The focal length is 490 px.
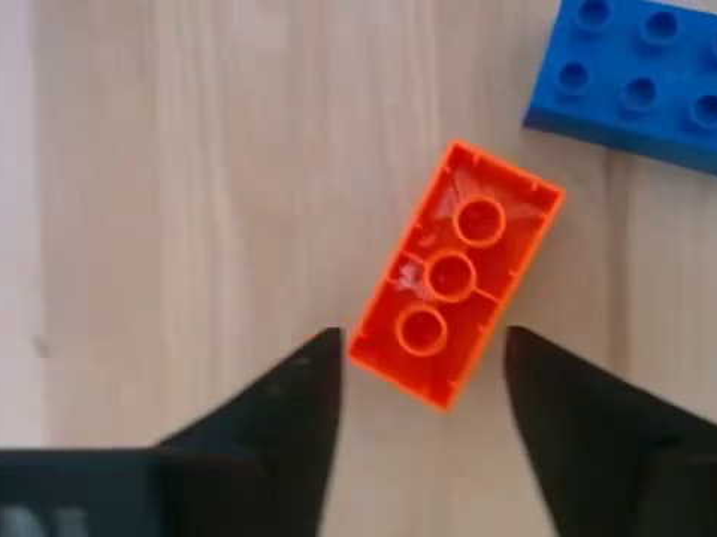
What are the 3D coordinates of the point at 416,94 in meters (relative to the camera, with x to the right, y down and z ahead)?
(0.018, -0.053, 0.148)

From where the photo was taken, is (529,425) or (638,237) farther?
(638,237)

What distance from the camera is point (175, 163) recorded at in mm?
164

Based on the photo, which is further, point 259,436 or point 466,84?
point 466,84

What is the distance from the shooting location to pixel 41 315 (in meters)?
0.174

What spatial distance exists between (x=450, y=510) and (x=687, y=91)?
0.434 ft

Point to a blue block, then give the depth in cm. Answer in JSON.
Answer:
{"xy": [681, 87], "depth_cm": 11.4}

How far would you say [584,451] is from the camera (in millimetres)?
71

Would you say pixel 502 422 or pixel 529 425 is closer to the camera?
pixel 529 425

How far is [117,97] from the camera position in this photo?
168mm

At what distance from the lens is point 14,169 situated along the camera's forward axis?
17.6 centimetres

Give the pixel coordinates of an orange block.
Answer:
[454, 275]

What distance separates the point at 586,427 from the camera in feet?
0.231

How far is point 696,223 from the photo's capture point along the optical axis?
0.132m

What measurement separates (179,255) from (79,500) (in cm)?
13.3

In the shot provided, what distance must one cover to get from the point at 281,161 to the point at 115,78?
67 mm

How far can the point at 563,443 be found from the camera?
0.077 m

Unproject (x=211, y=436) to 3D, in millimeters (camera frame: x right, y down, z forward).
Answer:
(-19, 21, 62)

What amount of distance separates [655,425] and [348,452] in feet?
0.350
